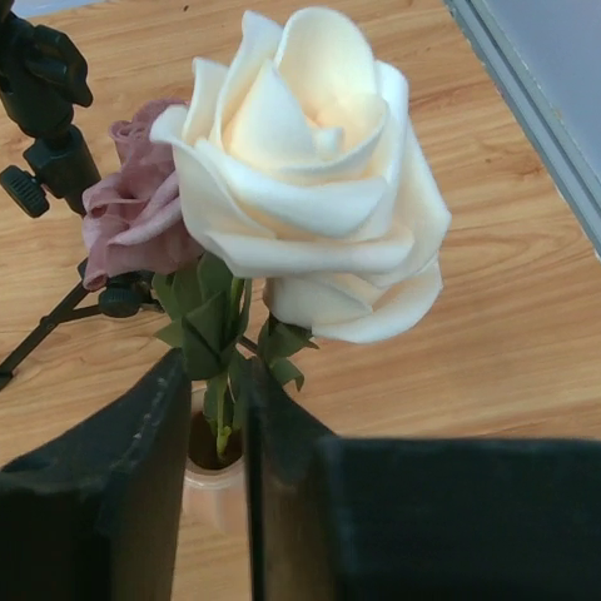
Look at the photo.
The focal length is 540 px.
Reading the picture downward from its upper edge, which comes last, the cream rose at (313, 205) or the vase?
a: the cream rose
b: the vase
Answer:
b: the vase
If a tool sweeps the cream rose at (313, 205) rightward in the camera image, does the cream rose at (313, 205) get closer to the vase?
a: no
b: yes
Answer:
a: no
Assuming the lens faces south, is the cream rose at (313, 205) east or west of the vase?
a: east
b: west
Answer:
b: west
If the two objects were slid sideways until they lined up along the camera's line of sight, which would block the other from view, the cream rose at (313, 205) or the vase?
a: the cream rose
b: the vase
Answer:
a: the cream rose
